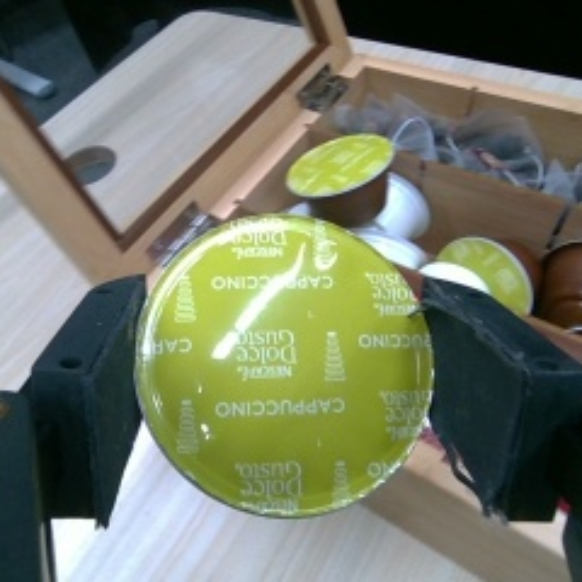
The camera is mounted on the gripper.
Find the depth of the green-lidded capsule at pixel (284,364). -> It's 8.2 cm away.
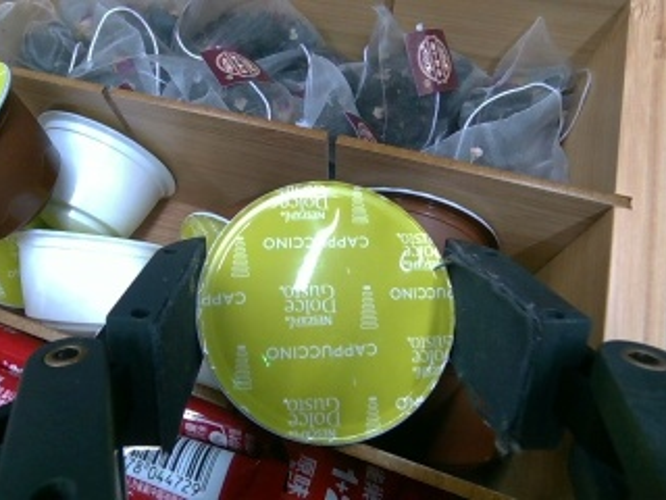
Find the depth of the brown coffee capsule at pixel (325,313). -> It's 7.9 cm away.
